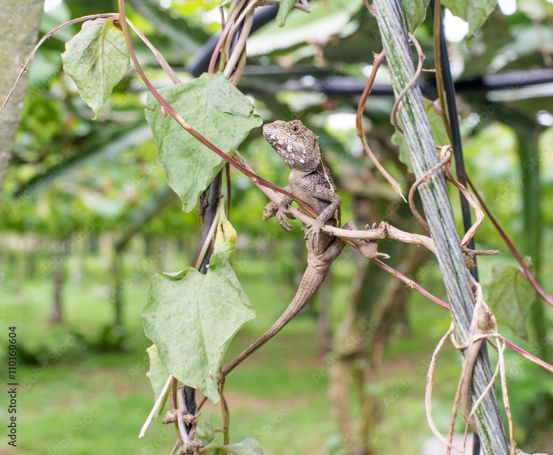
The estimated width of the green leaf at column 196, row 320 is 0.049 meters.
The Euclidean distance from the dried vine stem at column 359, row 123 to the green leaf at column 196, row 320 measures 0.100 meters.
